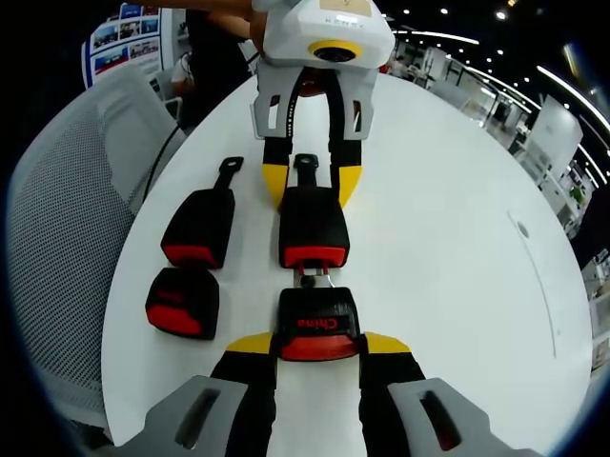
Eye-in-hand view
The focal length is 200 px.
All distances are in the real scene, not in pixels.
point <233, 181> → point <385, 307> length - 20.3 cm.
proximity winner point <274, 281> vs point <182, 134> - Point <274, 281>.
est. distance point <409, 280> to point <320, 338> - 10.2 cm.
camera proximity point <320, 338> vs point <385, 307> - Point <320, 338>.
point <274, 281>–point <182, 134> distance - 33.4 cm.
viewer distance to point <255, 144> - 26.7 cm.
